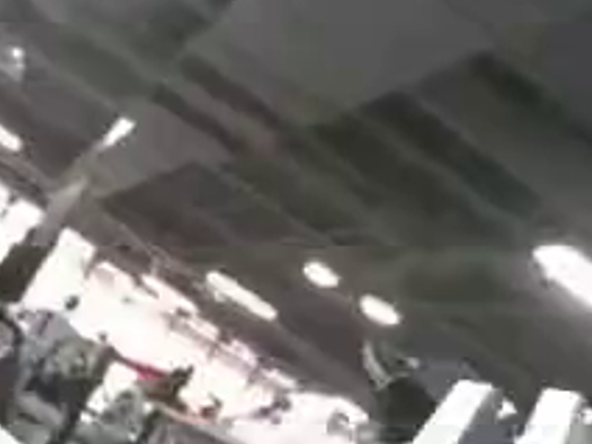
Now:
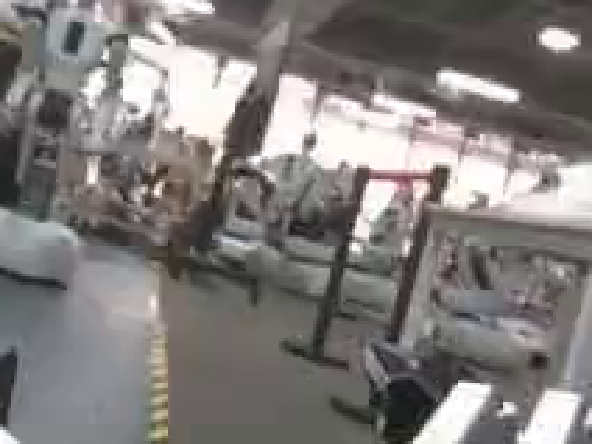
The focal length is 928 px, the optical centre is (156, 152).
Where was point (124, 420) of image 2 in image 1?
out of view
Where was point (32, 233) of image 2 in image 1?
out of view
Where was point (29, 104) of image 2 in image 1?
out of view
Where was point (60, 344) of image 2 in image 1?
out of view
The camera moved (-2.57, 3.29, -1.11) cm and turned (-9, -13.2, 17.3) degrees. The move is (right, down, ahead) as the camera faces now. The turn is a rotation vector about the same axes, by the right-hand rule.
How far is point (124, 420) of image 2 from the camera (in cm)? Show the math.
Same point in image 1: out of view, so can't triangulate
Estimated depth ~ 254.8 cm
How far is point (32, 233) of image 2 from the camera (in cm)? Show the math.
Same point in image 1: out of view, so can't triangulate
Estimated depth ~ 452.0 cm
